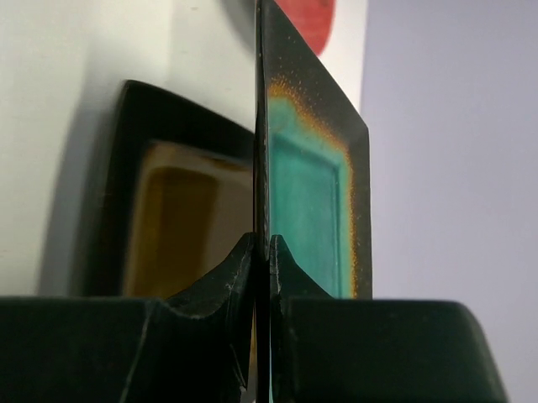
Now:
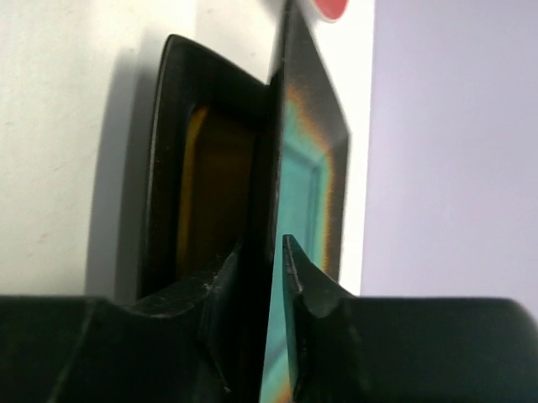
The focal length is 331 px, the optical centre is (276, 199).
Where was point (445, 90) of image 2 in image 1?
[429, 124]
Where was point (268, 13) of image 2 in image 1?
[245, 52]
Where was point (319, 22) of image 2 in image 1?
hidden
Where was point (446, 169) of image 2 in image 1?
[429, 200]
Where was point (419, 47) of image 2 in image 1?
[405, 83]
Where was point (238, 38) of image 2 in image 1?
[214, 77]
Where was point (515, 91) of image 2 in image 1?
[494, 129]
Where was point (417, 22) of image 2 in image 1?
[403, 60]
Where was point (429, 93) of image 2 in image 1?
[414, 127]
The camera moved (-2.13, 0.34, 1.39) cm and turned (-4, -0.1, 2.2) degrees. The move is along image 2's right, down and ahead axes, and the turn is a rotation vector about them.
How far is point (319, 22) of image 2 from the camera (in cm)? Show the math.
In image 1: hidden, so can't triangulate
Depth ~ 32.7 cm
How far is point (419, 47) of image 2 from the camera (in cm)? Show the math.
In image 1: (405, 83)
Lens distortion: small
Corrected for the turn = (405, 83) rotated by (4, 0.1, -2.2) degrees = (404, 51)
Parallax in x = 404 - 419 = -15 px
Pixels from centre = 404 - 276 = 128 px
Depth = (focal length * move right - pixels from centre * move ahead) / parallax = (331 * (-2.13) - 128 * 1.39) / (-15) = (-705.03 - 177.92) / (-15) = -882.95 / (-15) = 58.9 cm
